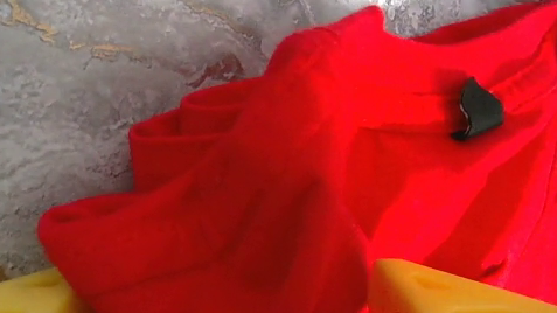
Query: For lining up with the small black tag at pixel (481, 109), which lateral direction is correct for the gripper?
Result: Right
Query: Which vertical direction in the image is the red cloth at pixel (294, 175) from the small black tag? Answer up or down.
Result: Down
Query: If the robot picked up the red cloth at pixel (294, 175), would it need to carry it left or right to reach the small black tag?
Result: Right
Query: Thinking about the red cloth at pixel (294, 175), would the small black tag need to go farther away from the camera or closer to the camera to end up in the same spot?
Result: Closer
